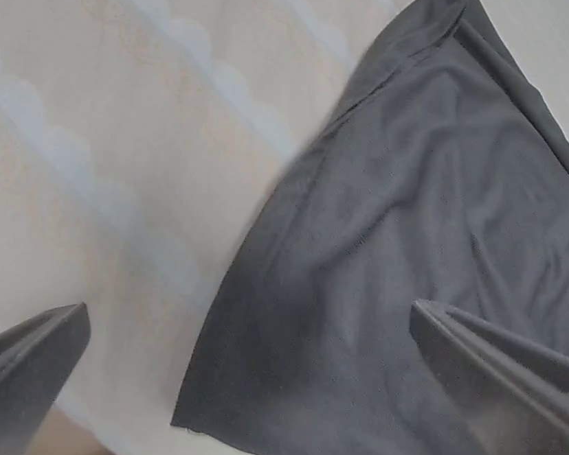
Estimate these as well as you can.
(1) How do point 450,22 and point 284,246 compare, which is closer to the camera?
Solution: Point 284,246, by the look of it.
(2) Straight-line distance, point 284,246 to point 541,301? Roughly is fine.
Solution: Just about 25 centimeters.
(3) Not the pixel distance, the real one: how far is point 352,418 from point 247,237? Roughly is fine.
Solution: My estimate is 10 centimeters.
(4) how far is it point 450,22 to point 99,253
Roughly is fine.
Solution: Approximately 28 centimeters.
(5) What's the depth to point 285,79? Roughly is fine.
Solution: It's about 17 centimeters away.
(6) Say the depth of point 247,237. Roughly is fine.
Solution: Roughly 15 centimeters from the viewpoint.
(7) hey which is further back, point 541,301 or point 352,418
Solution: Point 541,301 is the farther one.
